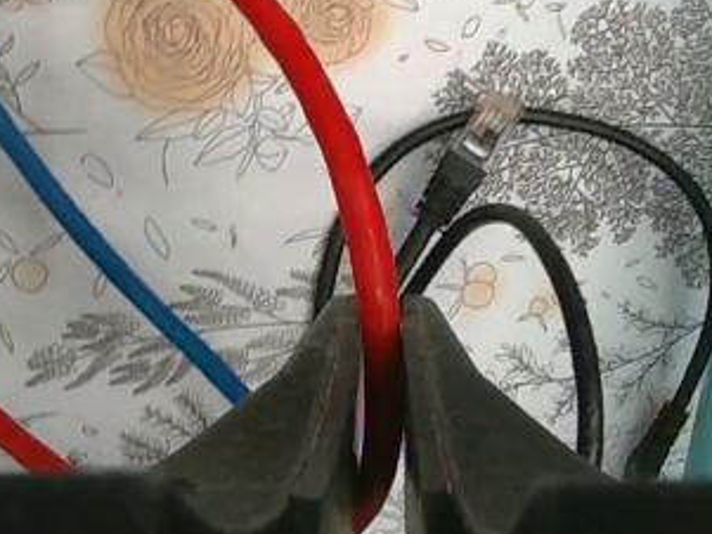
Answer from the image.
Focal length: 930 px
Q1. How far does the surface at (481, 159) lie from the point of view of this shot? Tell me briefly.
A1. Close to 26.0 centimetres.

Q2. For the log: distance between the surface at (223, 322) and the surface at (410, 150)? Tell me briefly.
A2. Around 7.4 centimetres, point to point.

Q3. The surface at (410, 150) is how far from the camera? Tell me briefly.
A3. 27.4 centimetres or so.

Q4. What's the range from the camera to the surface at (531, 445)? Tell me briefly.
A4. Estimated at 8.9 centimetres.

Q5. The surface at (27, 497) is how far from the camera? Tell me briefly.
A5. Estimated at 3.5 centimetres.

Q6. What's the range from the camera to the surface at (469, 29)? Tell me briefly.
A6. Close to 27.3 centimetres.

